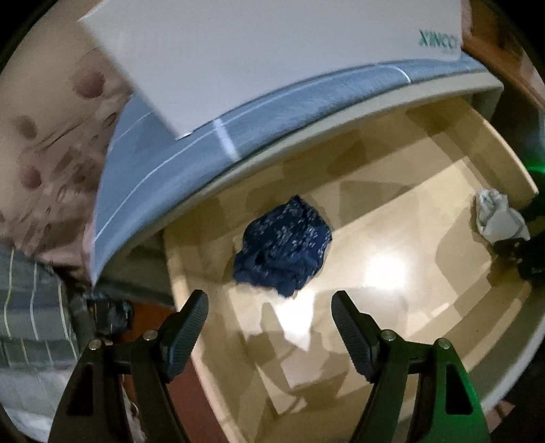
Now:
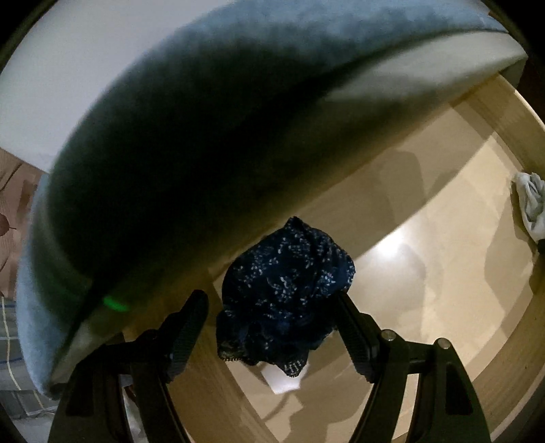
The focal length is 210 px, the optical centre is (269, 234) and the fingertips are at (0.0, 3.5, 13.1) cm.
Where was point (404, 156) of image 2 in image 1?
[380, 168]
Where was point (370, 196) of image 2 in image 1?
[350, 190]
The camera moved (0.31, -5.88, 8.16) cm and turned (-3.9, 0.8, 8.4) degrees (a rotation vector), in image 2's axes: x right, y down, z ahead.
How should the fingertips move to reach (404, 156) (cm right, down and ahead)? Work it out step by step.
Match in image 1: (380, 168)
Lens distortion: too large to triangulate
Depth by eye ≈ 14.6 cm
Right of the camera ≈ 11.9 cm
Down from the camera ≈ -6.9 cm
From the fingertips = (right, down, depth) - fingertips = (11.9, -6.9, 14.6) - (0.0, 3.5, 13.1) = (11.9, -10.4, 1.5) cm
Between the fingers? no
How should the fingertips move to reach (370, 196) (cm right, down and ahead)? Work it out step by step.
Match in image 1: (350, 190)
Lens distortion: too large to triangulate
Depth by eye ≈ 14.8 cm
Right of the camera ≈ 7.9 cm
Down from the camera ≈ -3.0 cm
From the fingertips = (right, down, depth) - fingertips = (7.9, -3.0, 14.8) - (0.0, 3.5, 13.1) = (7.9, -6.5, 1.7) cm
Between the fingers? no
